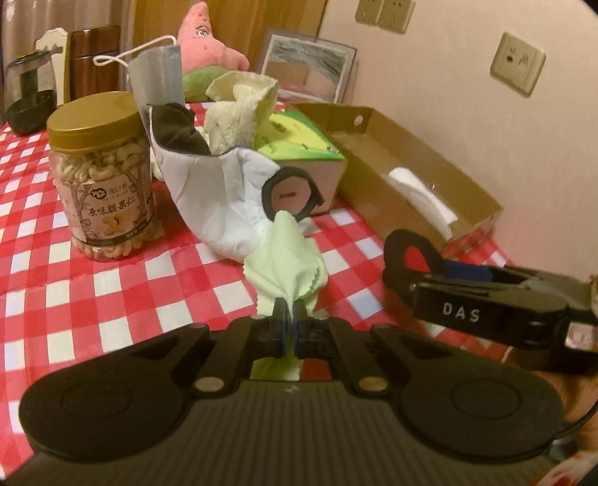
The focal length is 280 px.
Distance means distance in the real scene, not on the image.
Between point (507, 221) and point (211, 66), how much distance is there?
0.633 metres

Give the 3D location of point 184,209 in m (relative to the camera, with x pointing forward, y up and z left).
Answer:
(0.207, 0.026, 0.091)

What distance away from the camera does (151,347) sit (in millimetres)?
71

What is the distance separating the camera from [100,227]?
0.660 ft

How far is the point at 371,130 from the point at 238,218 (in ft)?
1.416

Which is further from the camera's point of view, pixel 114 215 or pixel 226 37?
pixel 226 37

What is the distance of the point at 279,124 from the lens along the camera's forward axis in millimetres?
307

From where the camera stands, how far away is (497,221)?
1.310 feet

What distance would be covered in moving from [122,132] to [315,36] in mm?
740

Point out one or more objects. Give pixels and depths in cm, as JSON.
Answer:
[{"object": "nut jar", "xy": [100, 180], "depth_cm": 17.5}, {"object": "pale green cloth", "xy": [290, 254], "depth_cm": 16.4}, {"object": "beige towel", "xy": [239, 112], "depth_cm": 23.6}, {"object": "face mask", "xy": [156, 75], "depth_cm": 19.0}]

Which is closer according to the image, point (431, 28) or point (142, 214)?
point (142, 214)

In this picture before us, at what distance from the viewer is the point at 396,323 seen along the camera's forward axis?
25.2cm

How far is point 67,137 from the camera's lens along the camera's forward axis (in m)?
0.141

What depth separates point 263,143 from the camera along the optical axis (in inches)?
10.50

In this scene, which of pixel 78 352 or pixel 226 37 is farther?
pixel 226 37

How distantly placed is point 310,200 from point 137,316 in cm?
20.0

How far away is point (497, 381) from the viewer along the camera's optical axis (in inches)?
1.98

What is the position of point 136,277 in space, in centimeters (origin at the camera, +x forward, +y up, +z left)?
(22.6, -3.3, 15.0)
